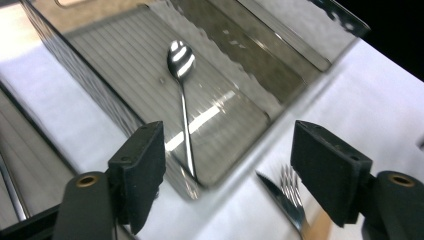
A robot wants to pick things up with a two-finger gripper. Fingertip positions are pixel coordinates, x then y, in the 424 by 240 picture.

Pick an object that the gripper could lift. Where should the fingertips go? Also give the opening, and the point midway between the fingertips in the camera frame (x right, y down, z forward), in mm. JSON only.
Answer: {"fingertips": [[159, 41], [202, 87]], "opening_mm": 88, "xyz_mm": [-40, -73, 278]}

